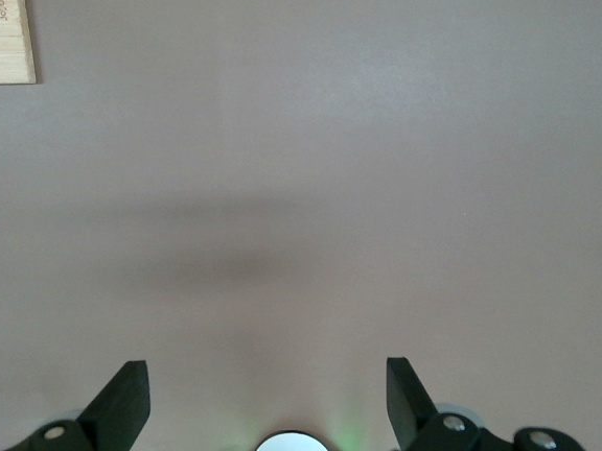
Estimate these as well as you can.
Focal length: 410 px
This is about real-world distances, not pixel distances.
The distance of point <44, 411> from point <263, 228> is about 53.2 cm.
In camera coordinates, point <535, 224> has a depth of 62.8 cm.
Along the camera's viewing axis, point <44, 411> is 72.3 cm out.
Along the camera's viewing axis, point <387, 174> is 61.6 cm out.
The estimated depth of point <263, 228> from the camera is 63.8 cm.
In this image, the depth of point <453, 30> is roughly 56.9 cm.
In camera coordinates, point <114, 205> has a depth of 63.5 cm.
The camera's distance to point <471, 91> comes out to 58.7 cm.
